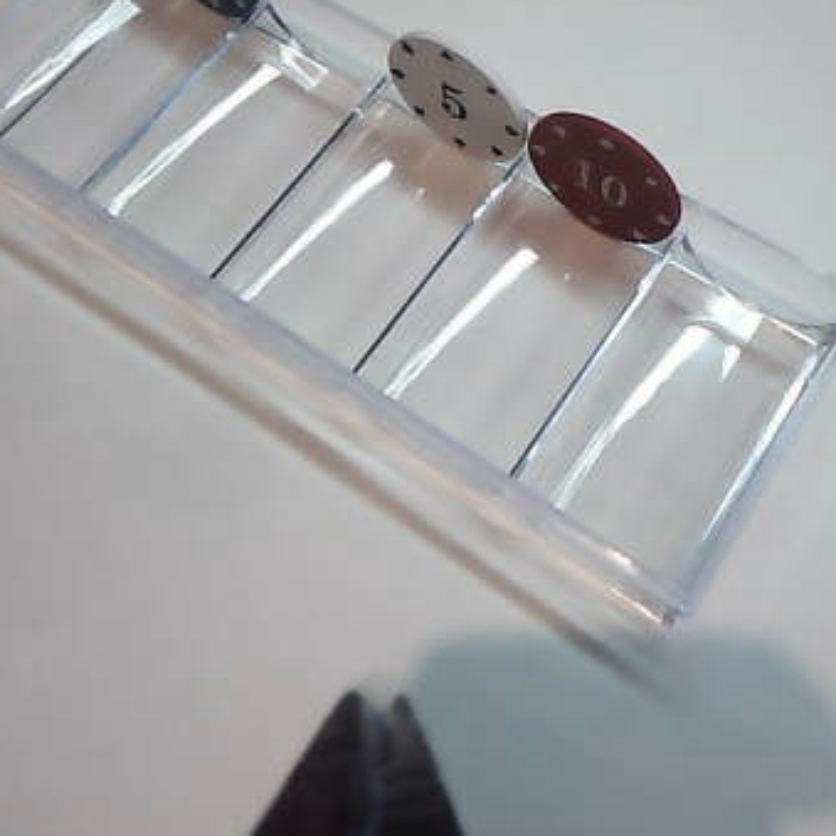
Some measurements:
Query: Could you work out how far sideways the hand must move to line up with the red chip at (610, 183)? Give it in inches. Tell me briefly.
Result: 1.4 in to the right, more or less.
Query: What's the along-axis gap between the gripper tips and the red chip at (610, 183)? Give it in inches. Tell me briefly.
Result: 6.2 in forward.
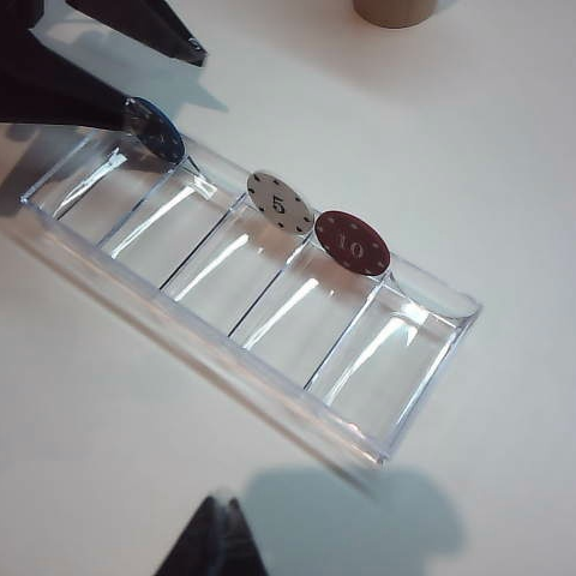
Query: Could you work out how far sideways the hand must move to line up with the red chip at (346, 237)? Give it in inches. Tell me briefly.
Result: 1.5 in to the right, more or less.
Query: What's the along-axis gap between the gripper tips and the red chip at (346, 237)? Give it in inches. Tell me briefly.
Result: 6.2 in forward.
